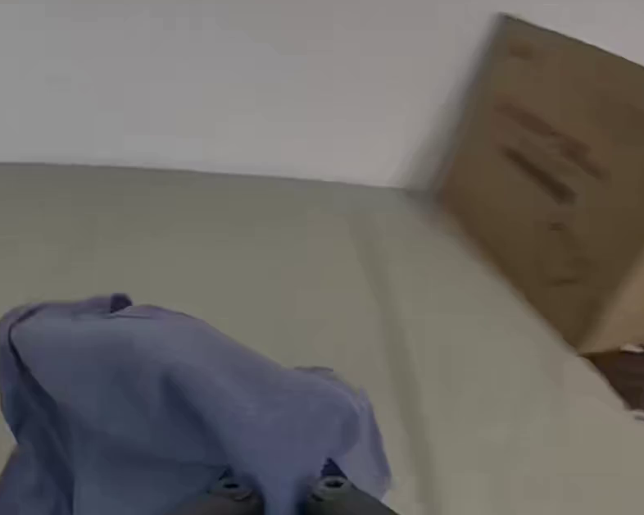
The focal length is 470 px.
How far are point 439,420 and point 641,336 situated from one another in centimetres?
55.1

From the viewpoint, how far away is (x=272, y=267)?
0.740 metres

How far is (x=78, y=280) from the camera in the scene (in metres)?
0.592

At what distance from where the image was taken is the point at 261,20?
2.726 feet

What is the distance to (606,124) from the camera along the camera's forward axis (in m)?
0.732

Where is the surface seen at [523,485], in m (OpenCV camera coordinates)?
(0.251, 0.274, 0.493)

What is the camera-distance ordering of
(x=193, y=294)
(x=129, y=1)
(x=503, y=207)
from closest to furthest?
(x=193, y=294), (x=129, y=1), (x=503, y=207)

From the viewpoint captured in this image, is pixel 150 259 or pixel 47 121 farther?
pixel 47 121

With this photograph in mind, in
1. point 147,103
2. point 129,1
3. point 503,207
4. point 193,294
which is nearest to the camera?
point 193,294

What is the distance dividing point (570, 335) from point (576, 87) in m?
0.476

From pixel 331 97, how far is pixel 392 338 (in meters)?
0.556

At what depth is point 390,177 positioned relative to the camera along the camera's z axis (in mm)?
1138

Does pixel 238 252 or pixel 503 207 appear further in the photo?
pixel 503 207

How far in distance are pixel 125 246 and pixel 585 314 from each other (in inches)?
31.34

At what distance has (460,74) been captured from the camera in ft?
3.379

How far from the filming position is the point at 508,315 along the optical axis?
2.665 ft

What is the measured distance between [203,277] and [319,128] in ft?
1.600

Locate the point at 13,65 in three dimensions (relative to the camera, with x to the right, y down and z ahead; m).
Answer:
(-0.581, -0.376, 0.714)

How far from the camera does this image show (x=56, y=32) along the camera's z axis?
28.00 inches

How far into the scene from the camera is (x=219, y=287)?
0.663 m

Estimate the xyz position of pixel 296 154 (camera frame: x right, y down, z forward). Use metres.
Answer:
(-0.056, -0.230, 1.024)

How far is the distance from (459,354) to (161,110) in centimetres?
71.4

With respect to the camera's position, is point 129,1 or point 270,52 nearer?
point 129,1
